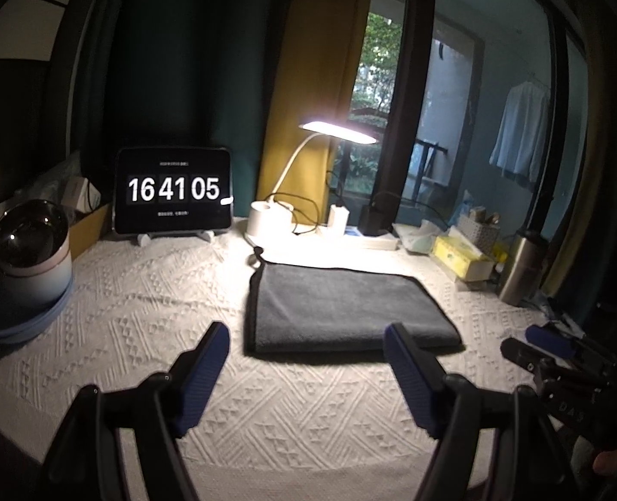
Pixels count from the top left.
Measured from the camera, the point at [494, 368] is 28.6 cm away.
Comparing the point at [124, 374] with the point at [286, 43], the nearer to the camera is the point at [124, 374].
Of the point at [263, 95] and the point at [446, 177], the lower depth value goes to the point at [263, 95].
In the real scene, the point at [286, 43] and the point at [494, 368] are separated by 67.6 cm, point to point.
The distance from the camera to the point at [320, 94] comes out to 47.0 cm.
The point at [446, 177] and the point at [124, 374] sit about 267.3 cm from each other.
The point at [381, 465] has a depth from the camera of 16.8 cm.
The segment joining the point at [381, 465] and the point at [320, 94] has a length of 59.0 cm.
